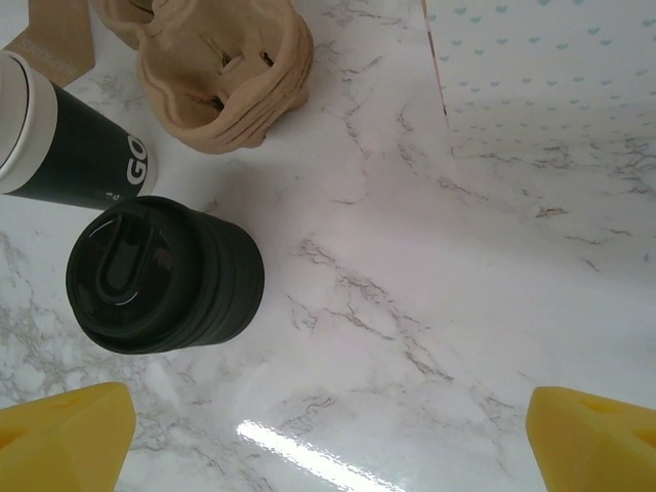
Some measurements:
Question: What's the distance from my viewpoint to the lids near [154, 277]?
Answer: 0.210 m

Question: Guess how far the spot at [373, 423] is from the lens.
Answer: 0.235 m

Question: The spot at [286, 376] and the spot at [578, 162]: which one is nearer to the camera?
Answer: the spot at [578, 162]

Question: What's the z-distance of the spot at [58, 171] from the camera?
Answer: 0.251 m

